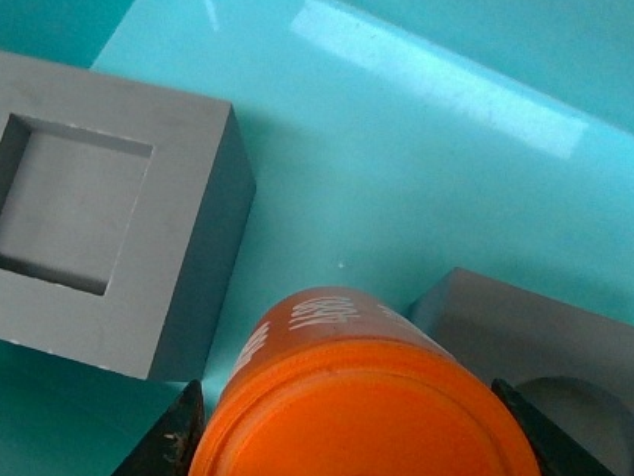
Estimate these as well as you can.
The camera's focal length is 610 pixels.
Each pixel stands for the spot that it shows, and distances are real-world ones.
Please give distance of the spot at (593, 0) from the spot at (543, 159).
Roughly 6.9 cm.

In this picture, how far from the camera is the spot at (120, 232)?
Roughly 18.7 cm.

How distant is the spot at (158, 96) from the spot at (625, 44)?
Roughly 16.7 cm.

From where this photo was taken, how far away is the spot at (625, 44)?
Roughly 22.6 cm.

